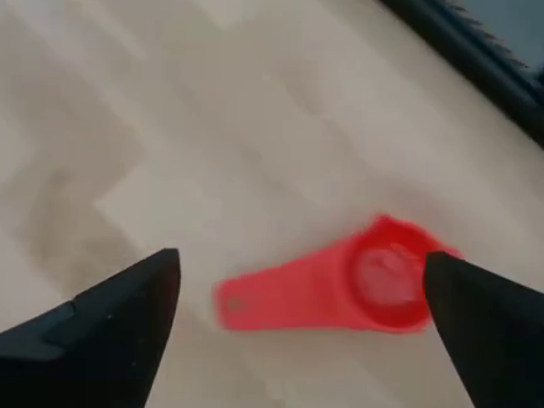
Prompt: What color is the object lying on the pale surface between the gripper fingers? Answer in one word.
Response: Red

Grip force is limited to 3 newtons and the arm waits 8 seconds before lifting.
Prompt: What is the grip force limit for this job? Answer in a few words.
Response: 3 newtons

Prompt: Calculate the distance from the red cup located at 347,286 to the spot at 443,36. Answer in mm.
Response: 196

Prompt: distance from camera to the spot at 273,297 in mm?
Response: 229

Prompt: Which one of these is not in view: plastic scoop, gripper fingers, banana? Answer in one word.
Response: Banana

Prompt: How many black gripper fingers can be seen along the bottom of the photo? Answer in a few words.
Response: Two fingers

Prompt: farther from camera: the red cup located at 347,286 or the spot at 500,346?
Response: red cup located at 347,286

